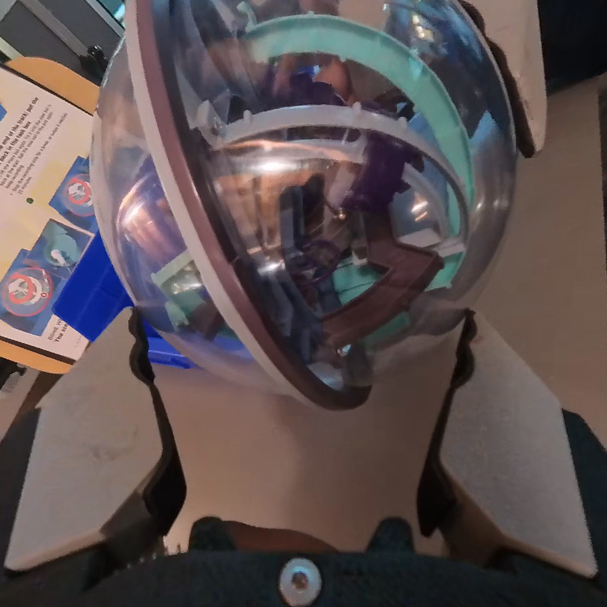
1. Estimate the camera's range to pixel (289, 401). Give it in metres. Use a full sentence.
From the lens, pixel (289, 401) is about 0.266 m away.
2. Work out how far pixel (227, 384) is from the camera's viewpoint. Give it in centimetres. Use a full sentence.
The distance between the lens and pixel (227, 384) is 31.2 cm.
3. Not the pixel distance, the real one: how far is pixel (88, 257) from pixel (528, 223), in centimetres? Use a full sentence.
The distance separating pixel (88, 257) and pixel (528, 223) is roughly 39.5 cm.
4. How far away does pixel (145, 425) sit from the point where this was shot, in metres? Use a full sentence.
The depth of pixel (145, 425) is 0.076 m.
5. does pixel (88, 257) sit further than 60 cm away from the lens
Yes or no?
no
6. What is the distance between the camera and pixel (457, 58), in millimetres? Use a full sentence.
The depth of pixel (457, 58) is 95 mm.
